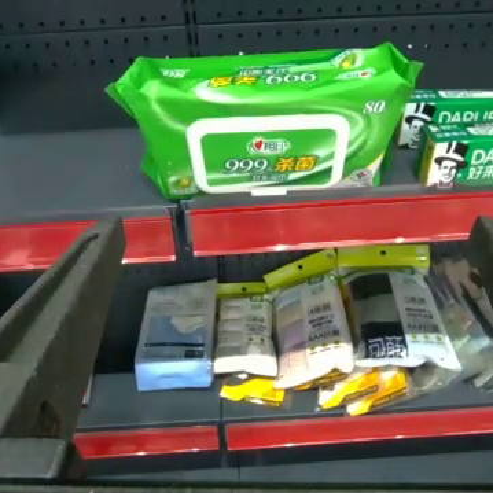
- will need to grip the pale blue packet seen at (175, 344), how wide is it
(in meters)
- Maybe 0.117m.
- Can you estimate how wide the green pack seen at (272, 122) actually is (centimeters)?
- I'd estimate 10.6cm.
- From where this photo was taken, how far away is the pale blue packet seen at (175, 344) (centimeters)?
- Estimated at 72.4cm.
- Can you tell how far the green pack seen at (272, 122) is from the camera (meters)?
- The camera is 0.312m from the green pack seen at (272, 122).
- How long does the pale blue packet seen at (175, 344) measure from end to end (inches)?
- Looks like 7.0in.
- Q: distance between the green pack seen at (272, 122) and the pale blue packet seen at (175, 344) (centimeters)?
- About 49.8cm apart.
